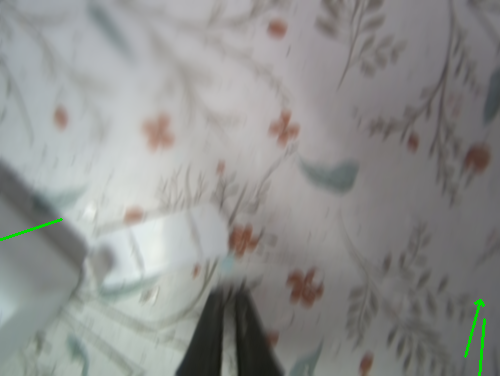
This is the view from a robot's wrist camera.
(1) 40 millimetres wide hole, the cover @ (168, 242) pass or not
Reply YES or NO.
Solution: YES
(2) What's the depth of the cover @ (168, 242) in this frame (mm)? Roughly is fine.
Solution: approximately 95 millimetres
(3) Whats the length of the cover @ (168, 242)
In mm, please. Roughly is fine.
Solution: approximately 65 millimetres
